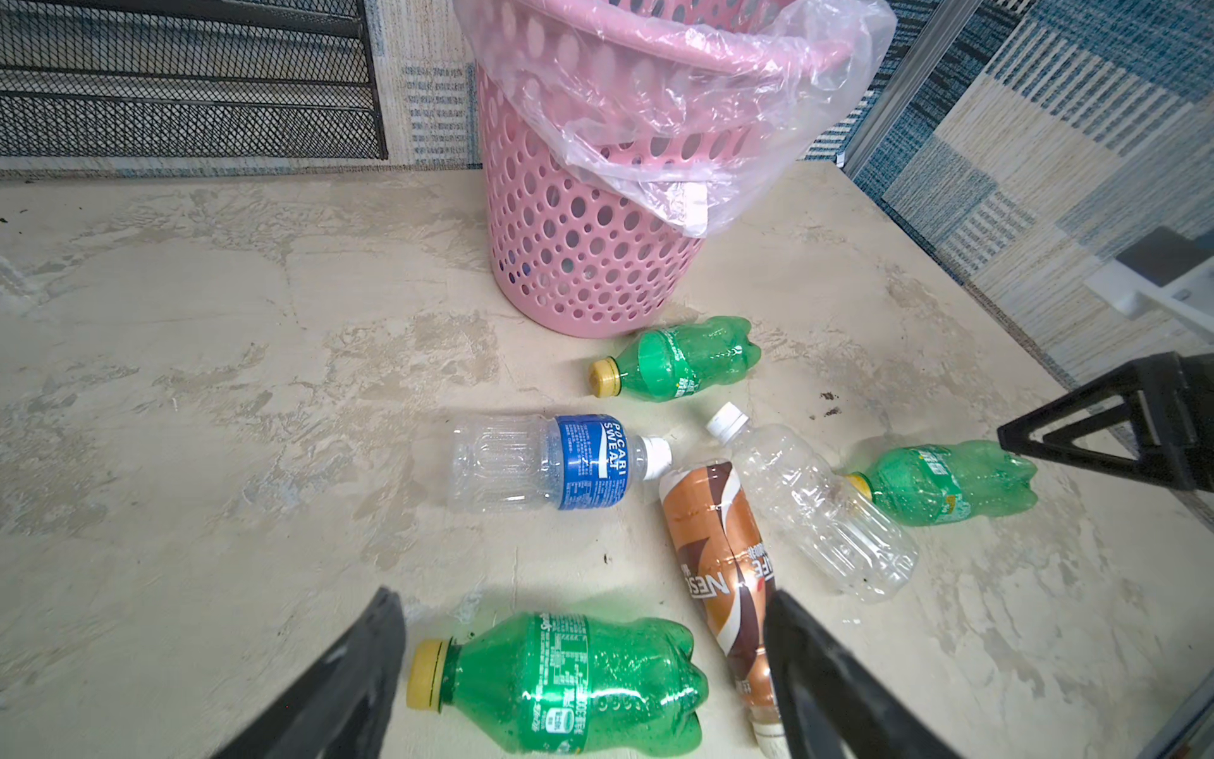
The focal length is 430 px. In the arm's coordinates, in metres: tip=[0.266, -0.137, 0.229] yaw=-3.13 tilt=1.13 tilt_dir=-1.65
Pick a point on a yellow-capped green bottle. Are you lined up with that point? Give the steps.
Yellow-capped green bottle: at (925, 483)
Where the gripper would land if lowered vertically: (521, 673)
Offset right in the picture ≈ 0.315 m
Offset up in the picture ≈ 0.120 m
Picture right, in the arm's axes = (cos(yaw), sin(yaw)) = (cos(-3.13), sin(-3.13)) = (-1.000, -0.012)
Picture up, in the arm's axes = (-sin(yaw), cos(yaw)) = (0.012, -1.000)
Move = offset right × picture right + offset up × picture up = 0.315 × (-1.000, -0.012) + 0.120 × (0.012, -1.000) = (-0.314, -0.124) m
New position = tip + move = (0.266, -0.137) + (-0.314, -0.124) = (-0.048, -0.261) m
Length of the move = √((-0.314)² + (-0.124)²) = 0.338 m
Lined up (within 0.02 m)? 0.338 ≥ 0.02, so no
